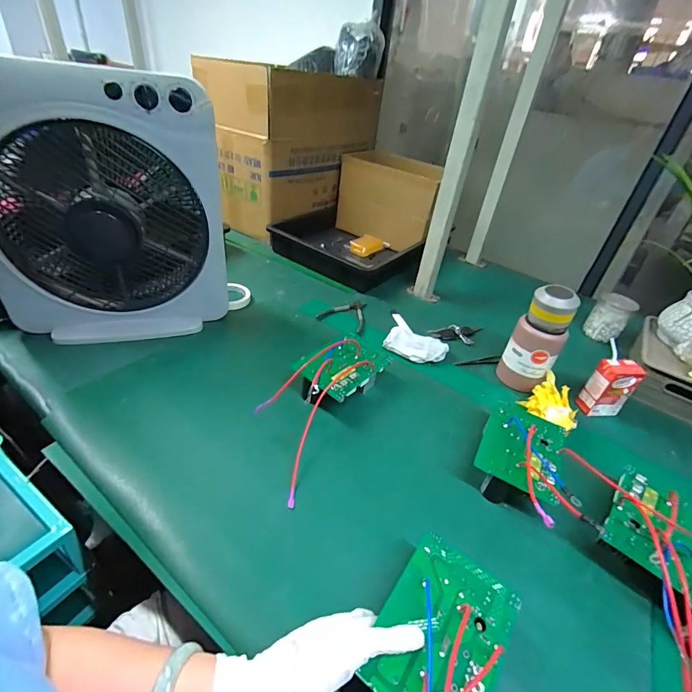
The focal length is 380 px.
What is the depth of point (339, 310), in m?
0.883
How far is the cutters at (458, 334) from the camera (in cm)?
87.9
